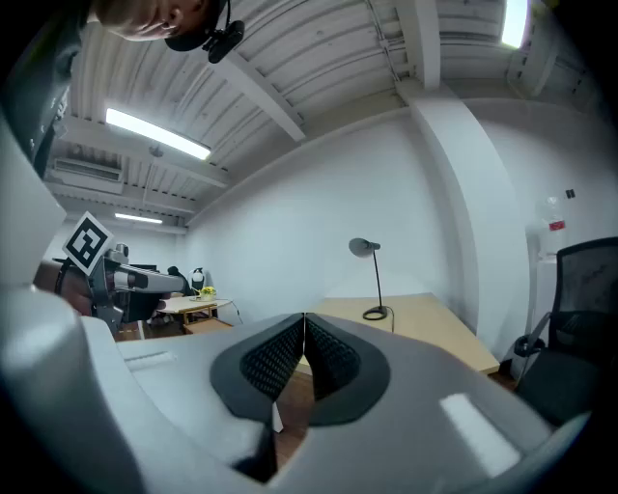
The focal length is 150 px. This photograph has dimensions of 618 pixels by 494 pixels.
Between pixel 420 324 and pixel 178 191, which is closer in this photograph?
pixel 420 324

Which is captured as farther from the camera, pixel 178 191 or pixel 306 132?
pixel 178 191

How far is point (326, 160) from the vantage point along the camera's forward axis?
1.547m

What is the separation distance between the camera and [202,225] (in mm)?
2796

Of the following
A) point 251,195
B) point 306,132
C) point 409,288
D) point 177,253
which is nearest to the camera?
point 409,288

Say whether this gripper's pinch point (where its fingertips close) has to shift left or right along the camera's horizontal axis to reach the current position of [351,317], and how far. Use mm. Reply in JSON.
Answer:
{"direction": "right", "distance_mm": 299}

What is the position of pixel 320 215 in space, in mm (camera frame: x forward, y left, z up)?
(1497, -114, 307)

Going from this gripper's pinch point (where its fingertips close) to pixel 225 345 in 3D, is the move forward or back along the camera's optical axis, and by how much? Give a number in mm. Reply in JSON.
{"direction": "back", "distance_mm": 50}

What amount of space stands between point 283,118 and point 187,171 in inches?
67.73

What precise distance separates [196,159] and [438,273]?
349.0 cm

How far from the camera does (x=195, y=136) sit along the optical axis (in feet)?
4.941

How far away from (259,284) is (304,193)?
125.2 centimetres

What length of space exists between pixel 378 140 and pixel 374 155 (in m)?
0.222

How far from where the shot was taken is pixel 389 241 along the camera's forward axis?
44.82 inches

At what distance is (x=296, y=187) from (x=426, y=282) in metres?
1.636

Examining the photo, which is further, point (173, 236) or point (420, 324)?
point (173, 236)

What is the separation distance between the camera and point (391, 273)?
1.092 m

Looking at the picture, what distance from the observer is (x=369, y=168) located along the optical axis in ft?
4.283

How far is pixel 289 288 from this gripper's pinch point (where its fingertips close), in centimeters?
152.7

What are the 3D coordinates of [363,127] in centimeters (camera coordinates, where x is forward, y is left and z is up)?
(138.1, -64.0, 138.0)

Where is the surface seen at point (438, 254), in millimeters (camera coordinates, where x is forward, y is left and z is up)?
(931, -1031, -74)

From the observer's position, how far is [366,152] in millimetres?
1337

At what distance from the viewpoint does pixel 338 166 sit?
1469mm

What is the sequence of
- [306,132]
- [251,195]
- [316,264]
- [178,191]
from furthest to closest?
[178,191] > [251,195] > [306,132] > [316,264]

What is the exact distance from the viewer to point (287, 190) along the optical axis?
5.741 ft

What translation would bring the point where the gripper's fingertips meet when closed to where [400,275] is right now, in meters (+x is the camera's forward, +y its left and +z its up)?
(0.950, -0.745, -0.195)

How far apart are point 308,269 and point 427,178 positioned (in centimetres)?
144.3
